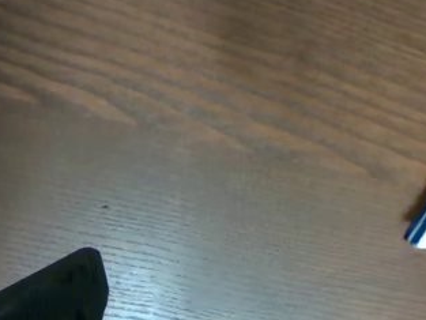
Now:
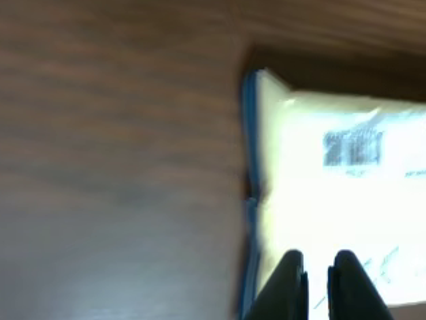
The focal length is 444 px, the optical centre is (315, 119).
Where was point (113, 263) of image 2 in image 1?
[356, 216]
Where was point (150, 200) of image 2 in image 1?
[382, 180]
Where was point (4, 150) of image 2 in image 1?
[311, 134]
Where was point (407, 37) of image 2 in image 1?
out of view
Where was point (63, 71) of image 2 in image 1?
[347, 92]
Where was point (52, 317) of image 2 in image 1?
[317, 244]
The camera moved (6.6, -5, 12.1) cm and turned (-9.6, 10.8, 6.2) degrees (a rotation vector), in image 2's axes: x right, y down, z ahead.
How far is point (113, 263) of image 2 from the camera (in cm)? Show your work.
Same point in image 1: (356, 216)
Lens distortion: small
Without the rotation = (356, 216) rotated by (9.6, -10.8, -6.2) degrees = (278, 140)
Shift in x = 278 - 113 = 165 px
Pixels from centre = 278 - 315 = -37 px
Depth = (focal length * move right - pixels from centre * move ahead) / shift = (444 * 6.6 - (-37) * 12.1) / 165 = (2930.4 - (-447.7)) / 165 = 3378.1 / 165 = 20.5 cm
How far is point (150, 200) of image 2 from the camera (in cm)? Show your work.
Same point in image 1: (382, 180)
Lens distortion: small
Without the rotation = (382, 180) rotated by (9.6, -10.8, -6.2) degrees = (300, 102)
Shift in x = 300 - 150 = 150 px
Pixels from centre = 300 - 315 = -15 px
Depth = (focal length * move right - pixels from centre * move ahead) / shift = (444 * 6.6 - (-15) * 12.1) / 150 = (2930.4 - (-181.5)) / 150 = 3111.9 / 150 = 20.7 cm
